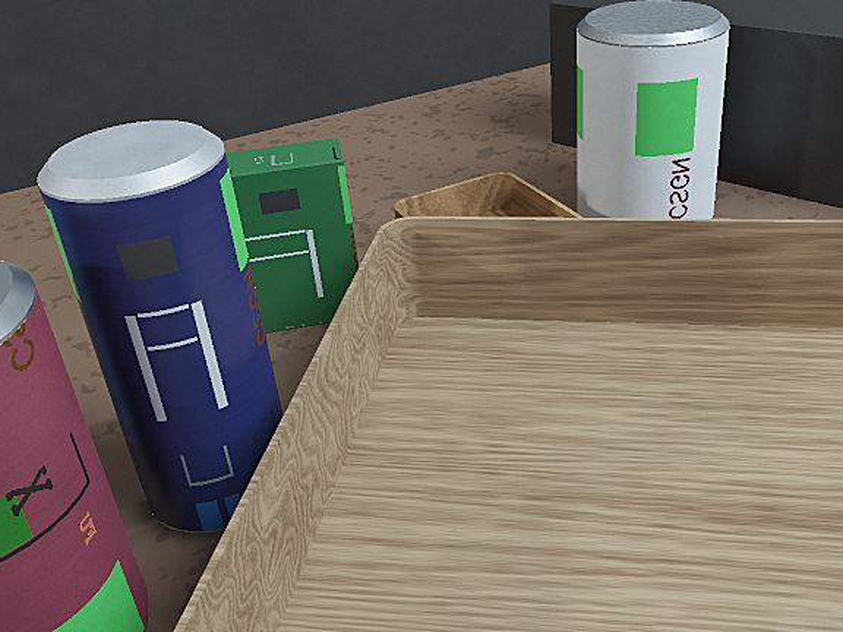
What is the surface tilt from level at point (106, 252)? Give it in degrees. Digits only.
90
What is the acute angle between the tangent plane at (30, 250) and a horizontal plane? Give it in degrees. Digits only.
0
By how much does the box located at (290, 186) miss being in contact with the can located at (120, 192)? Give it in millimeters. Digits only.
73
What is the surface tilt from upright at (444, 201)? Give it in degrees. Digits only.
0
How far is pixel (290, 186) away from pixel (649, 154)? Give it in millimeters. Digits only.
176
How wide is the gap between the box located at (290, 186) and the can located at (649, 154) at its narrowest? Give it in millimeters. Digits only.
128
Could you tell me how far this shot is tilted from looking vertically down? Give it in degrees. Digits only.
57
